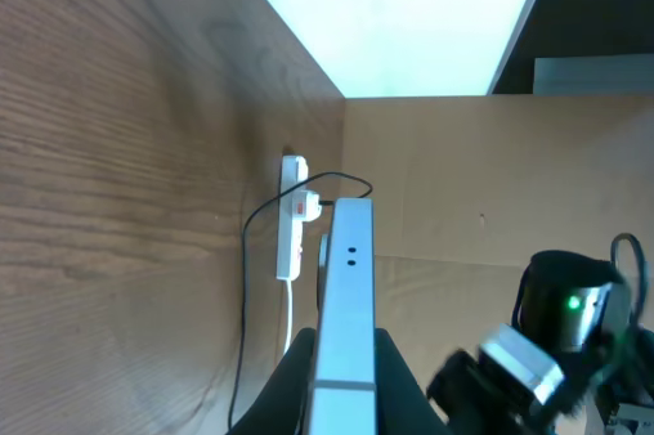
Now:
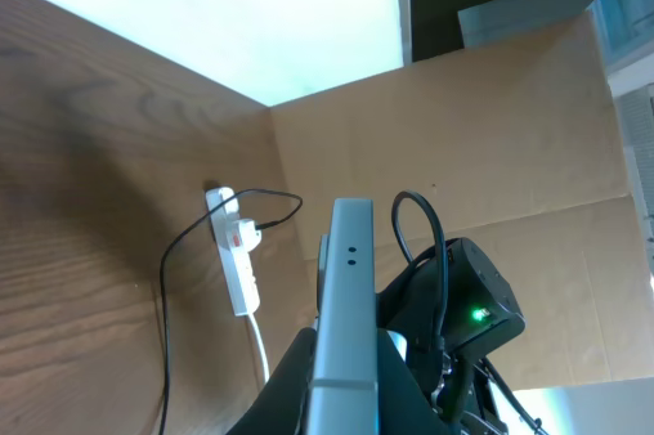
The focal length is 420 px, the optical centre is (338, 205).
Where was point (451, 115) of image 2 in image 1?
[519, 153]
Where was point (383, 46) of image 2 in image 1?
[476, 70]
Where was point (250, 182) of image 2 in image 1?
[318, 160]
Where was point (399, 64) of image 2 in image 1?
[482, 92]
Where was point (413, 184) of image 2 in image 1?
[464, 208]
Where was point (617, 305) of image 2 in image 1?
hidden
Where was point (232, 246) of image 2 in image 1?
[294, 212]
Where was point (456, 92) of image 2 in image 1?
[530, 132]
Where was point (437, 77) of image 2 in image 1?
[515, 114]
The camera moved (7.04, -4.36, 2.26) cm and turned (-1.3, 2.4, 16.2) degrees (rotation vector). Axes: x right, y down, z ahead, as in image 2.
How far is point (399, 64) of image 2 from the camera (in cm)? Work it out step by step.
Match in image 1: (482, 92)
Lens distortion: small
Corrected for the turn = (482, 92) rotated by (1.3, -2.4, -16.2) degrees = (426, 50)
Disparity in x = 426 - 399 = 27 px
Pixels from centre = 426 - 338 = 88 px
Depth = (focal length × move right - pixels from centre × move ahead) / disparity = (420 × 7.04 - 88 × 2.26) / 27 = (2956.8 - 198.88) / 27 = 2757.92 / 27 = 102.1 cm
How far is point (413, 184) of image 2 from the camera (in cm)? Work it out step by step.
Match in image 1: (464, 208)
Lens distortion: small
Corrected for the turn = (464, 208) rotated by (1.3, -2.4, -16.2) degrees = (440, 166)
Disparity in x = 440 - 413 = 27 px
Pixels from centre = 440 - 338 = 102 px
Depth = (focal length × move right - pixels from centre × move ahead) / disparity = (420 × 7.04 - 102 × 2.26) / 27 = (2956.8 - 230.52) / 27 = 2726.28 / 27 = 101.0 cm
